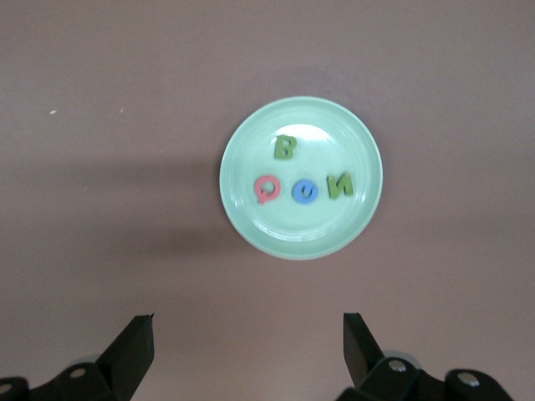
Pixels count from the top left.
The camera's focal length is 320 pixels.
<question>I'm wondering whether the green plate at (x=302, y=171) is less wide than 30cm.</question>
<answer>Yes.</answer>
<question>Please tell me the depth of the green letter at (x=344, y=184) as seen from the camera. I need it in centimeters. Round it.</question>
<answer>I'd say 41cm.</answer>
